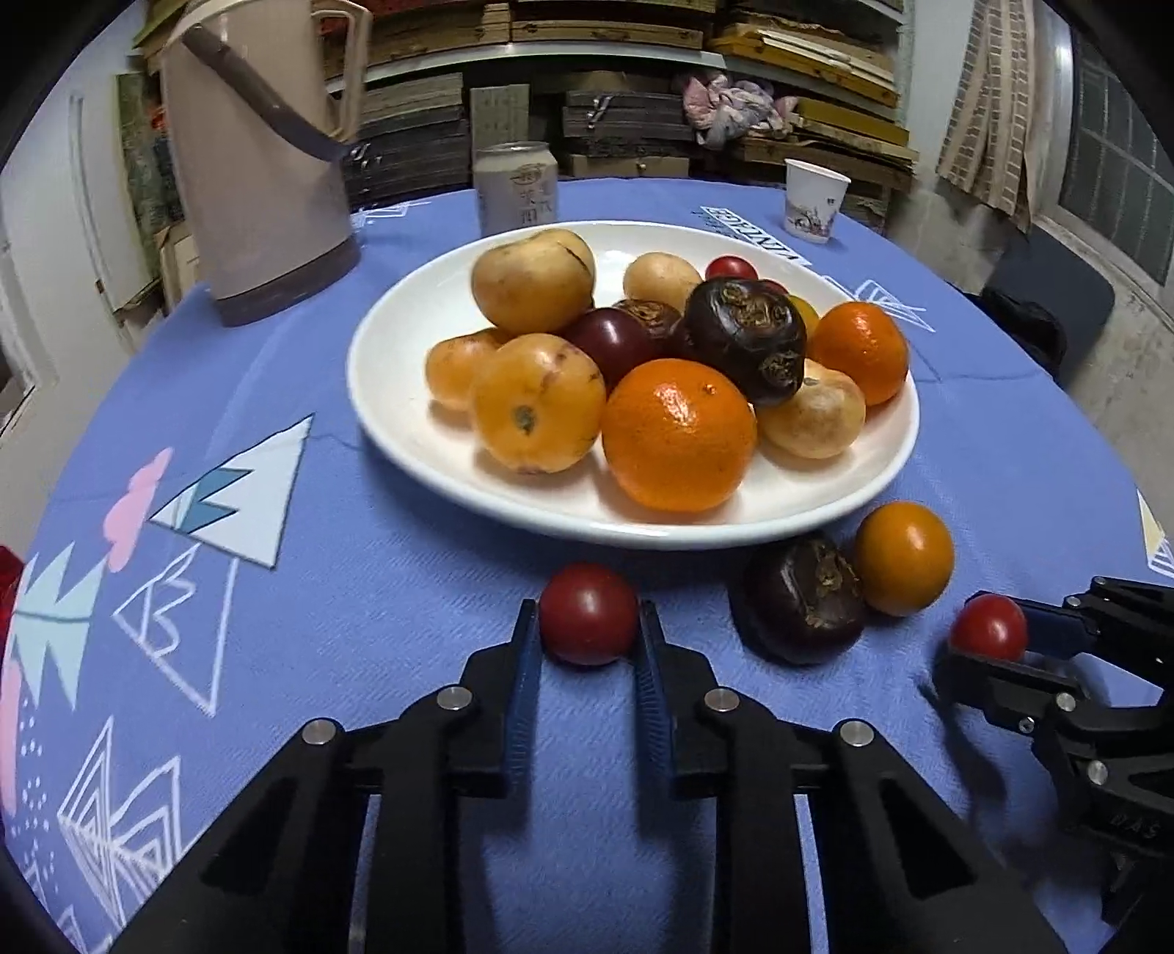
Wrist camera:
Which direction, right or left, is a sideways-moving arm going if it passes over the drink can @ <514, 188> before the orange fruit @ <903, 558>?
Right

If the red cherry tomato @ <588, 610> and the paper cup @ <815, 200> swapped places, would the red cherry tomato @ <588, 610> end up farther left in the picture?
No

Consider two claims. First: the orange fruit @ <903, 558> is farther from the lens than the drink can @ <514, 188>. Second: the drink can @ <514, 188> is farther from the lens than the orange fruit @ <903, 558>. Which one is correct, the first claim or the second claim?
The second claim

If the orange fruit @ <903, 558> were slid straight toward the drink can @ <514, 188>, would it move left or right across the image?
Left

Would the right arm have the shorter reach to the paper cup @ <815, 200>, if arms stood at the photo's left and right edges?
Yes

After exchanging the positions of the red cherry tomato @ <588, 610> and the paper cup @ <815, 200>, would the camera see the paper cup @ <815, 200> as the more distant of the two?
No

